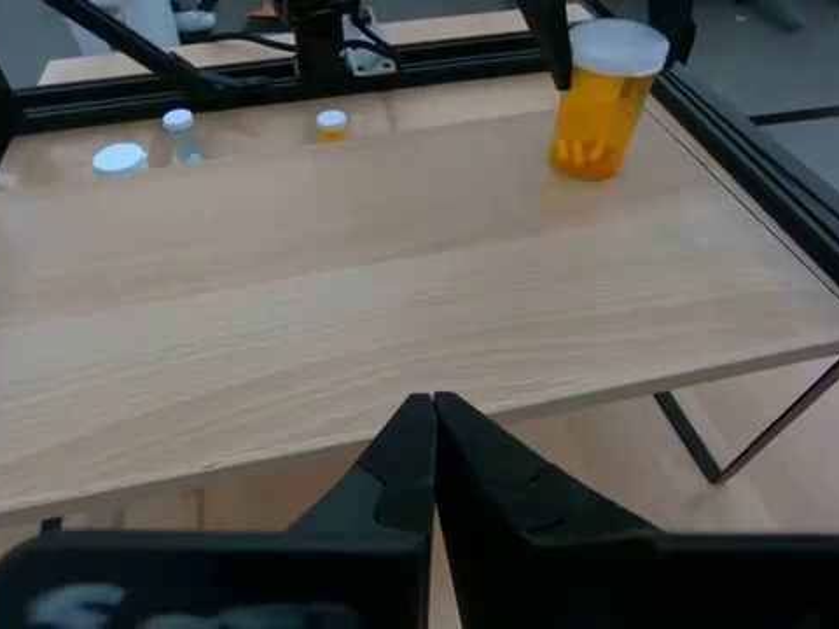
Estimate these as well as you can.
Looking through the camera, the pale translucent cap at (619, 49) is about 25 cm away.
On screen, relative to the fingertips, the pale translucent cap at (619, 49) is higher.
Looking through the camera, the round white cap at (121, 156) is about 44 cm away.
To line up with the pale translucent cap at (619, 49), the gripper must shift right.
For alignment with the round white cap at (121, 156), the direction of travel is left.
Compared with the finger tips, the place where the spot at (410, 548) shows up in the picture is lower.
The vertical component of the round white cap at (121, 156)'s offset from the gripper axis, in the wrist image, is 2 cm up.
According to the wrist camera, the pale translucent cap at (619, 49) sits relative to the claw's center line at 8 cm up.
